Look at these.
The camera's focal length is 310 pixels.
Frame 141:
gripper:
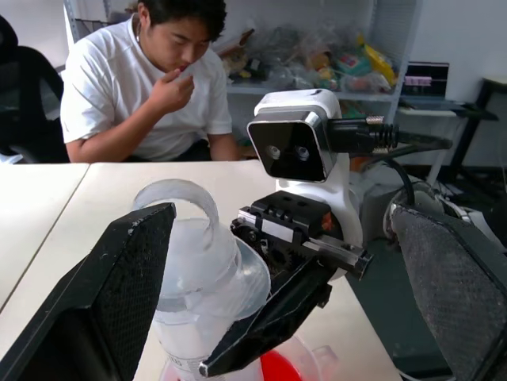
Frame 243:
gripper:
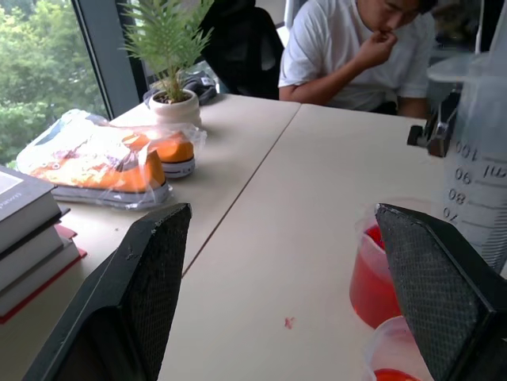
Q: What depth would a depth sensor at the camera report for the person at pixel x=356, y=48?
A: Roughly 932 millimeters
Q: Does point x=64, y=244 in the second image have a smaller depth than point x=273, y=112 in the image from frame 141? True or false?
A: False
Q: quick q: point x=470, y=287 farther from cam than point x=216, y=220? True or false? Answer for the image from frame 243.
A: False
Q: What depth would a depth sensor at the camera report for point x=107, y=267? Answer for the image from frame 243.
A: Roughly 65 millimeters
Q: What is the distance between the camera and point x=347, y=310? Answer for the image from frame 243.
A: Roughly 312 millimeters
